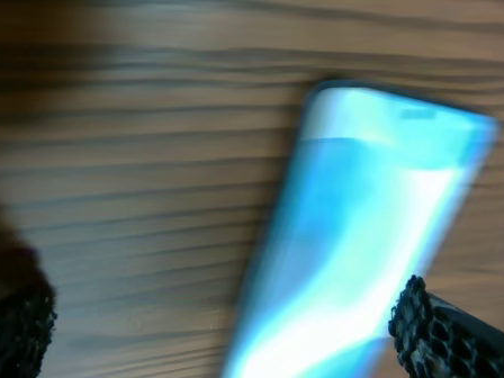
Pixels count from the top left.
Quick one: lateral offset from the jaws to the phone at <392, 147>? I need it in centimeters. 5.3 right
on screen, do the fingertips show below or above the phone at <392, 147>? below
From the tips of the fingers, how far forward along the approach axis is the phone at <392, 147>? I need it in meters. 0.038
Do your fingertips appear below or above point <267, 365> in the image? above
